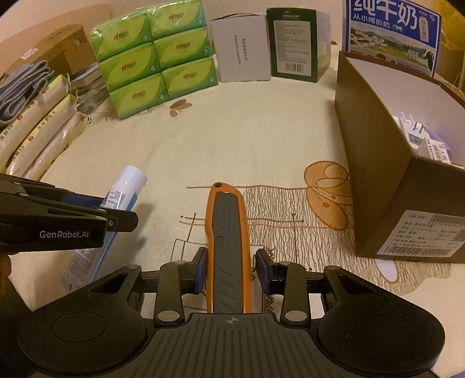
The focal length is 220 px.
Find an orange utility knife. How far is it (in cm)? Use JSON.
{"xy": [228, 263], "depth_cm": 12.7}
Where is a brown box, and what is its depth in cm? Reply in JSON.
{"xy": [396, 185], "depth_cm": 11.0}
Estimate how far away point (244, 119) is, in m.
0.362
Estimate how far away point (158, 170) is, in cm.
29.7
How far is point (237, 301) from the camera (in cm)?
11.1
